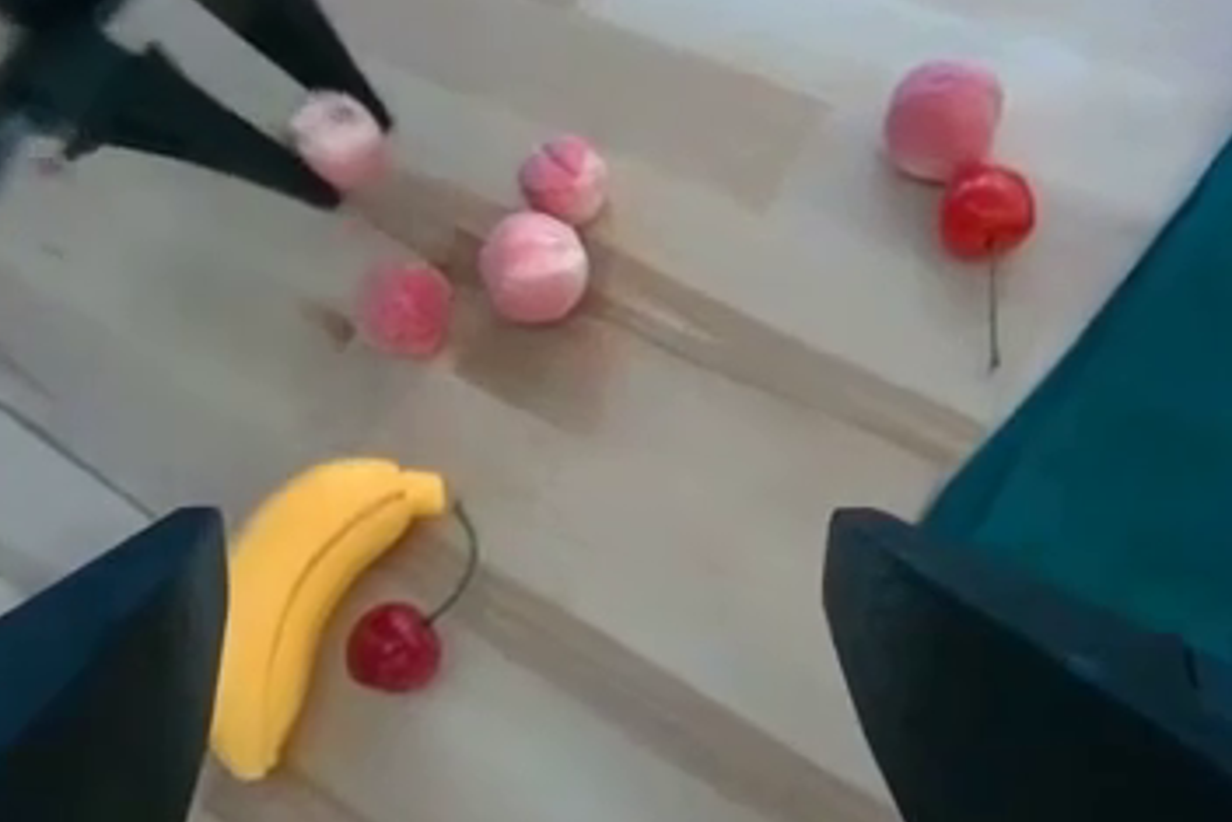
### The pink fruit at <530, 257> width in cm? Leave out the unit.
3.0

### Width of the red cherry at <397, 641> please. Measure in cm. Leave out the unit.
2.5

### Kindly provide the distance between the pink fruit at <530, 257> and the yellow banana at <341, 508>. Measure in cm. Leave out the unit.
9.0

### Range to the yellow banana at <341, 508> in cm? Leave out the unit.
31.6

